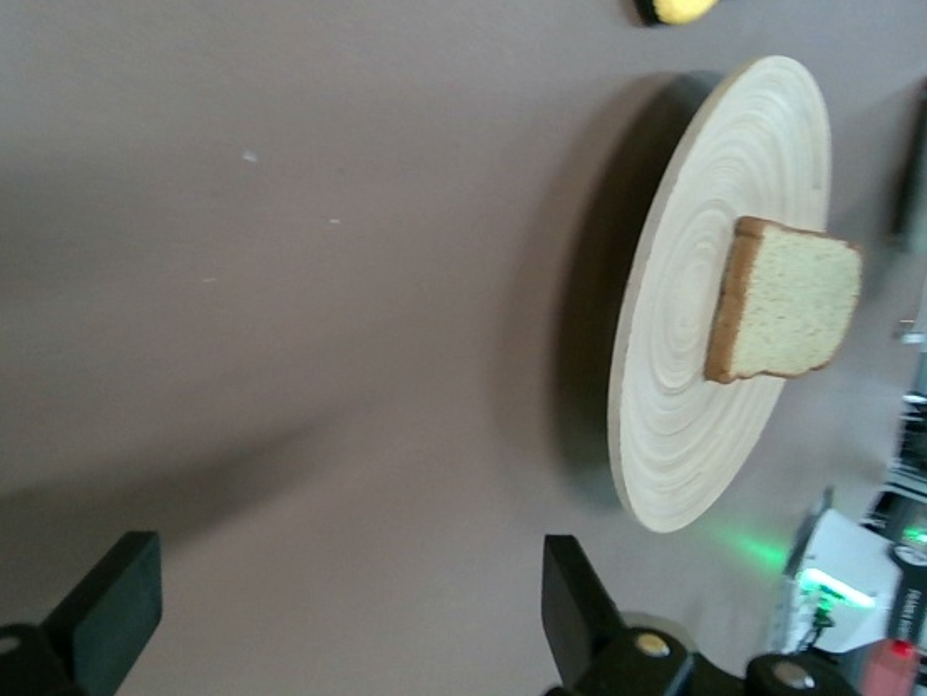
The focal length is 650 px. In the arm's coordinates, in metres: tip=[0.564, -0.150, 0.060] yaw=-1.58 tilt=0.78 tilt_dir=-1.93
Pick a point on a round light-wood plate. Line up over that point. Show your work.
Round light-wood plate: pixel (753, 150)
Where the gripper would land: (233, 453)
Error right in the image ≈ 0.340 m
Error up in the image ≈ 0.067 m
Image right, in the arm's axes = (cos(yaw), sin(yaw)) = (cos(-1.58), sin(-1.58)) = (-0.009, -1.000)
Image up, in the arm's axes = (-sin(yaw), cos(yaw)) = (1.000, -0.009)
Move = error right × image right + error up × image up = 0.340 × (-0.009, -1.000) + 0.067 × (1.000, -0.009) = (0.064, -0.341) m
Target = tip + move = (0.564, -0.150) + (0.064, -0.341) = (0.628, -0.491) m
Length of the move = √(0.064² + (-0.341)²) = 0.347 m
Lined up already (within 0.02 m)? 0.347 ≥ 0.02, so no
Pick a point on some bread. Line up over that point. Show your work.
Bread: pixel (790, 284)
Where the gripper would land: (233, 453)
Error right in the image ≈ 0.396 m
Error up in the image ≈ -0.025 m (measured in the arm's xy plane; from this camera angle, the point appears above the landing spot)
Image right, in the arm's axes = (cos(yaw), sin(yaw)) = (cos(-1.58), sin(-1.58)) = (-0.009, -1.000)
Image up, in the arm's axes = (-sin(yaw), cos(yaw)) = (1.000, -0.009)
Move = error right × image right + error up × image up = 0.396 × (-0.009, -1.000) + (-0.025) × (1.000, -0.009) = (-0.029, -0.396) m
Target = tip + move = (0.564, -0.150) + (-0.029, -0.396) = (0.535, -0.546) m
Length of the move = √((-0.029)² + (-0.396)²) = 0.397 m
Lined up already (within 0.02 m)? 0.397 ≥ 0.02, so no
